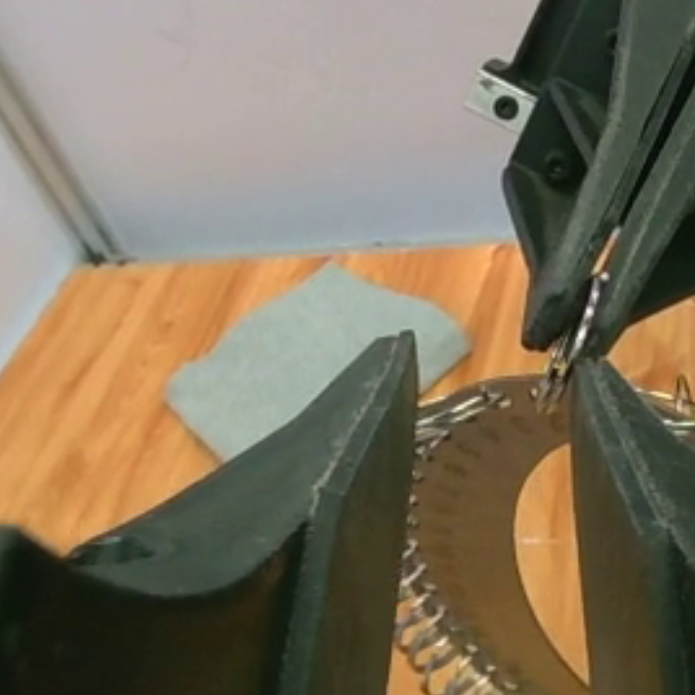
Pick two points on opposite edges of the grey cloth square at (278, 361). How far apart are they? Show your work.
Real size ~ 22.6 cm
Edges: (168, 401), (434, 306)
Size in pixels = sqrt((434 - 168)**2 + (401 - 306)**2) = 282 px
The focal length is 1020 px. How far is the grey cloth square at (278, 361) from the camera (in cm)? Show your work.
Distance from the camera = focal length * real size / size in pixels = 1020 * 22.6 / 282 = 81.7 cm
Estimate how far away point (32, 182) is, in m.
0.984
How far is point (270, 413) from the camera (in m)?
0.762
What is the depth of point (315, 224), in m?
0.986
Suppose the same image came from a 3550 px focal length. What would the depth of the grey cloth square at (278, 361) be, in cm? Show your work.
Distance from the camera = focal length * real size / size in pixels = 3550 * 22.6 / 282 = 284.5 cm
